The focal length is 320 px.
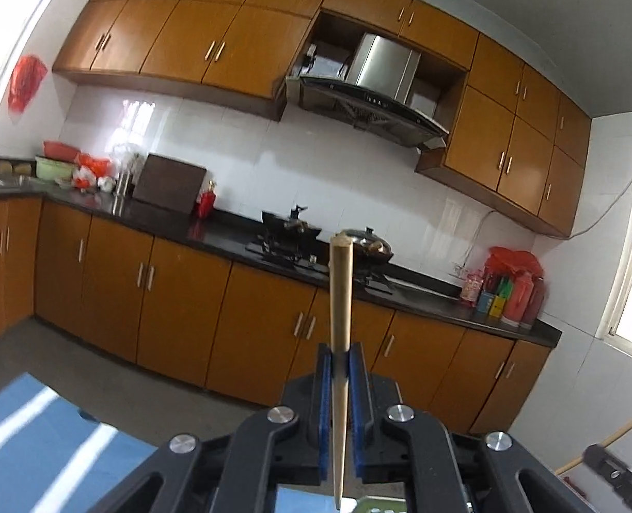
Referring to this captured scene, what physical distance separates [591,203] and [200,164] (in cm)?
255.0

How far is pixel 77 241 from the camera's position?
124.5cm

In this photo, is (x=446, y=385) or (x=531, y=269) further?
(x=531, y=269)

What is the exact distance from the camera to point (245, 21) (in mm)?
1320

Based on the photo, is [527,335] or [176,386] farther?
[527,335]

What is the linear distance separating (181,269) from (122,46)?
1.391 metres

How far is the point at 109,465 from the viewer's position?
0.306 m

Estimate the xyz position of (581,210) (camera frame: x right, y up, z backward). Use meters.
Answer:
(1.790, 0.349, -1.583)

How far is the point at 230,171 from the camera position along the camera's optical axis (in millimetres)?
1817

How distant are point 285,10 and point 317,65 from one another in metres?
0.464

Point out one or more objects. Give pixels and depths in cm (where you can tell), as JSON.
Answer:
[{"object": "kitchen counter", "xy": [217, 233]}, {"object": "range hood", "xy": [377, 93], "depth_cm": 133.0}, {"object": "worktop", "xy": [20, 465]}, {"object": "wooden chopstick", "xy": [340, 310], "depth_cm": 10.2}]

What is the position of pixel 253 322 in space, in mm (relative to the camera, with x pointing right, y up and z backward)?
(-279, -289, -1374)

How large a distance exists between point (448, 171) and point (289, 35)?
3.707 ft

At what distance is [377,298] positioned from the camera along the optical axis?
1.392 m

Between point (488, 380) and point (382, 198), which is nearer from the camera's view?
point (488, 380)

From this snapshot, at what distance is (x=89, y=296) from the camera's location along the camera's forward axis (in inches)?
50.98

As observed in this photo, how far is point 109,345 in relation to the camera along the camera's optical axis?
4.416ft

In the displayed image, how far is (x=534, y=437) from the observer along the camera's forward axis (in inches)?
54.55
